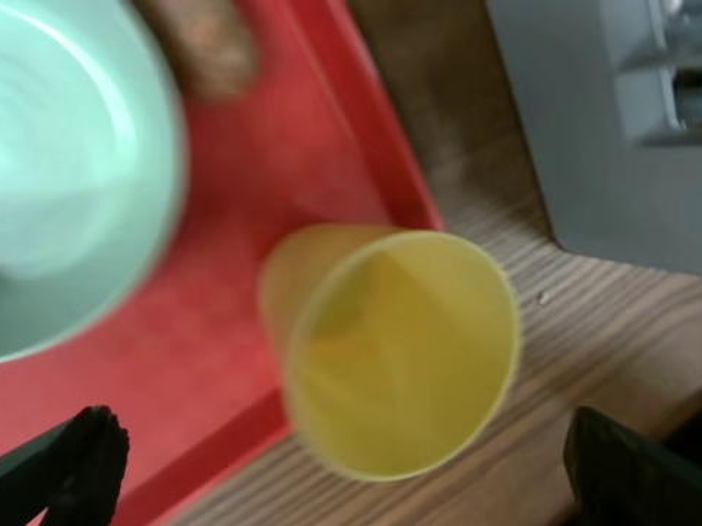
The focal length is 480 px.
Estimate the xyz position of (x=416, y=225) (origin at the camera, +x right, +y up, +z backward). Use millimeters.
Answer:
(29, 17, -213)

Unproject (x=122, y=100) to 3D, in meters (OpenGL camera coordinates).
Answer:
(-0.076, 0.054, -0.155)

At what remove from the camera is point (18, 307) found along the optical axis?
15.1 cm

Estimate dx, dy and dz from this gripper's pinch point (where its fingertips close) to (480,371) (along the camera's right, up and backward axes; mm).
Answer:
(43, 0, -54)

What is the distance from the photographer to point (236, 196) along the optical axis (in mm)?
189

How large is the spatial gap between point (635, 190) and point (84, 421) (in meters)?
0.212

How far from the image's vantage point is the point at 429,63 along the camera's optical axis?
8.17 inches

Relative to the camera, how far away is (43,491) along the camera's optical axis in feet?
0.234

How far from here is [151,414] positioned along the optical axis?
0.197m

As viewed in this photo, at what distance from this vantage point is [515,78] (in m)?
0.220

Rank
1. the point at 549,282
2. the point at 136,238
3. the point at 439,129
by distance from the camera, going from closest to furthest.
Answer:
the point at 136,238 < the point at 439,129 < the point at 549,282

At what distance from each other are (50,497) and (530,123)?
0.229 metres

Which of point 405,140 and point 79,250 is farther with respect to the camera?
point 405,140

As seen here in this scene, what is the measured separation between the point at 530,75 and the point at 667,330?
210mm

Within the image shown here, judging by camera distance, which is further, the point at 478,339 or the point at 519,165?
the point at 519,165

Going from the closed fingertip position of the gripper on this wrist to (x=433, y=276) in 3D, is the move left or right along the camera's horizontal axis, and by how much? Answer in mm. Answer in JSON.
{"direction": "right", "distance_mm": 30}

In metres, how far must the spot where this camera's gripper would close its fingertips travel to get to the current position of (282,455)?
0.148

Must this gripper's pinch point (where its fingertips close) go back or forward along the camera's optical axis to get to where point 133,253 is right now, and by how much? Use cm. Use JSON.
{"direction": "forward", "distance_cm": 5.0}

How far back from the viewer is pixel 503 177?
23.7 centimetres

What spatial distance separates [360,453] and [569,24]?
0.177 metres

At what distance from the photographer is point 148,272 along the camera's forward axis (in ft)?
0.602

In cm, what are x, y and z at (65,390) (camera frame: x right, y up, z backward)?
(-11.2, -5.0, -18.2)

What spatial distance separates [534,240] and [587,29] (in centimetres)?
10.7

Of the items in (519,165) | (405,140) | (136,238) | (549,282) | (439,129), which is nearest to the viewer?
(136,238)

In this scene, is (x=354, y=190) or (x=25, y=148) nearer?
(x=25, y=148)

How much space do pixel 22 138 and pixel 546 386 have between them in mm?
283

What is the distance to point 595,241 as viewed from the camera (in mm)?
236
